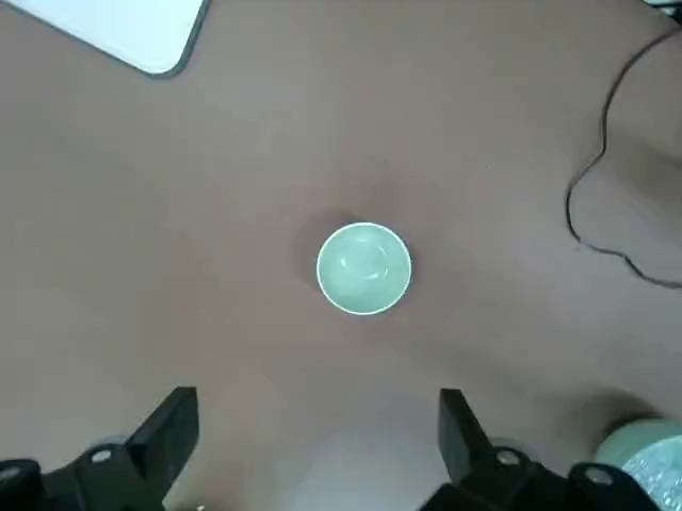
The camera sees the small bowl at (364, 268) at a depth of 56.8 centimetres.
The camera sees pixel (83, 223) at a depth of 57.6 centimetres.
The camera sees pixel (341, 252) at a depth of 56.0 centimetres.
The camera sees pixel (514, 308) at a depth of 59.0 centimetres.
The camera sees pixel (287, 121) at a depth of 54.4 centimetres.
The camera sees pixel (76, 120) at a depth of 54.8 centimetres.
